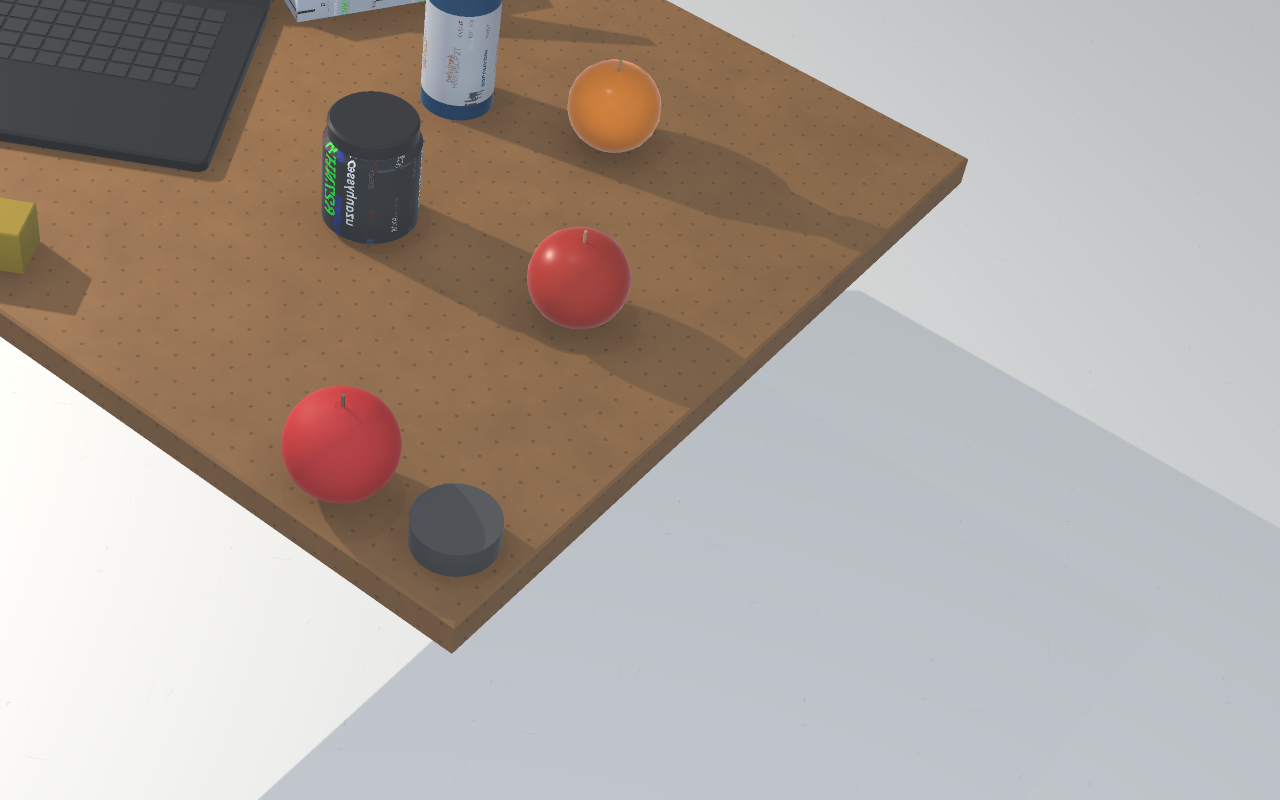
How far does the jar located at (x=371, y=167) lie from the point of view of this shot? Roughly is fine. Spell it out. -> One hundred forty-four centimetres
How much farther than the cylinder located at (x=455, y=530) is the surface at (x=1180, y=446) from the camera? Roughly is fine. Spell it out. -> One hundred twenty-three centimetres
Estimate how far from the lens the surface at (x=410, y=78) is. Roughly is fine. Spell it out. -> One hundred sixty-five centimetres
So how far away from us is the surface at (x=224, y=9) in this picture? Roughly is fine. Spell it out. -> One hundred sixty-seven centimetres
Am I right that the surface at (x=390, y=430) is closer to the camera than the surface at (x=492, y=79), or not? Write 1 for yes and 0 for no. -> 1
